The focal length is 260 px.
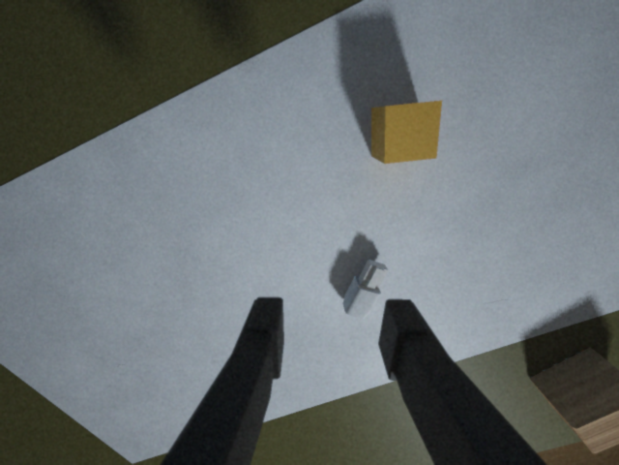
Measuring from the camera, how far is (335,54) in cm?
12.2

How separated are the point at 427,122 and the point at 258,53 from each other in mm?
82

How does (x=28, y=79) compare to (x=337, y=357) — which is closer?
(x=28, y=79)

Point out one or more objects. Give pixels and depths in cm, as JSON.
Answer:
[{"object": "block", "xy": [405, 132], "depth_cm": 11.4}, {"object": "plug", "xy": [365, 290], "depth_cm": 15.9}]

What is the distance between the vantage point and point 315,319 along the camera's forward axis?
185 millimetres

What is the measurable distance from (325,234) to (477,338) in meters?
0.146

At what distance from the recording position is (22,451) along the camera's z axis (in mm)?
233

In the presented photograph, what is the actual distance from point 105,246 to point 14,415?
191mm

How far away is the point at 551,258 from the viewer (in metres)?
0.172

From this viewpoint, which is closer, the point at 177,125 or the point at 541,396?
the point at 177,125

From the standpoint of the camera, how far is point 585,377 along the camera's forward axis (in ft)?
0.643

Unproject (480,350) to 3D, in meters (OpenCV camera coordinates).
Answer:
(0.132, 0.091, 0.204)

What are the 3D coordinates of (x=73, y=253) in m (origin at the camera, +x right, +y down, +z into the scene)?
(-0.141, 0.012, 0.157)

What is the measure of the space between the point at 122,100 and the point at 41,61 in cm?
3.5

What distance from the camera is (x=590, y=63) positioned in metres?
0.127

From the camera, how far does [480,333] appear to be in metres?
0.197

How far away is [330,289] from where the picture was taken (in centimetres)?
17.5

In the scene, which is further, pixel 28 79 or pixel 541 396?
pixel 541 396
